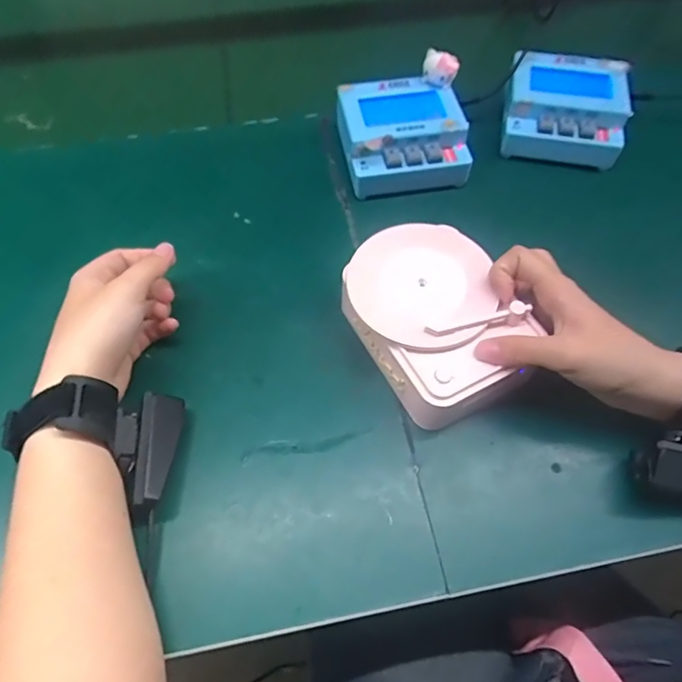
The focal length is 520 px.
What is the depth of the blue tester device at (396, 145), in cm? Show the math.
Edge pixels: (336, 126), (469, 126)
Actual size ≈ 11.7 cm
Size in pixels = 469 - 336 = 133 px
Distance from the camera = focal length · actual size / size in pixels = 520 · 11.7 / 133 = 45.7 cm
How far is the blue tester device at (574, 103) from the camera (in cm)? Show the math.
Edge pixels: (503, 110), (633, 110)
Actual size ≈ 11.9 cm
Size in pixels = 633 - 503 = 130 px
Distance from the camera = focal length · actual size / size in pixels = 520 · 11.9 / 130 = 47.6 cm
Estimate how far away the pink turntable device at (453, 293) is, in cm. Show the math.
Edge pixels: (383, 230), (494, 401)
Actual size ≈ 14.1 cm
Size in pixels = √((494 - 383)² + (401 - 230)²) = 204 px
Distance from the camera = focal length · actual size / size in pixels = 520 · 14.1 / 204 = 35.9 cm
